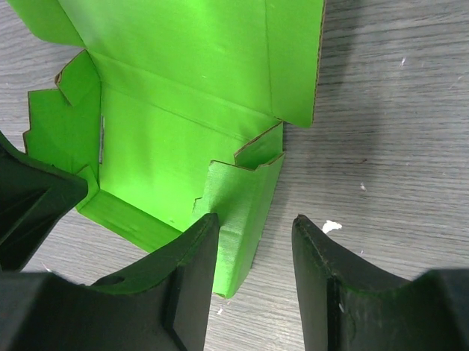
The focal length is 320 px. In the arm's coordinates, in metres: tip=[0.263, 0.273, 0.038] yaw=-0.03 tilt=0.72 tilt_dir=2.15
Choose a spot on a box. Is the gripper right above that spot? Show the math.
Box: pixel (172, 134)
Spot straight below the gripper: (253, 221)
Offset right in the image ≈ -0.061 m
Offset up in the image ≈ 0.034 m
Image right, in the arm's axes = (cos(yaw), sin(yaw)) = (cos(-0.03), sin(-0.03)) = (1.000, -0.030)
Image up, in the arm's axes = (-sin(yaw), cos(yaw)) = (0.030, 1.000)
Move = offset right × image right + offset up × image up = -0.061 × (1.000, -0.030) + 0.034 × (0.030, 1.000) = (-0.060, 0.036) m
Target = tip + move = (0.263, 0.273) + (-0.060, 0.036) = (0.203, 0.309) m
Distance to move = √((-0.060)² + 0.036²) = 0.070 m
Lined up (within 0.02 m)? 0.070 ≥ 0.02, so no
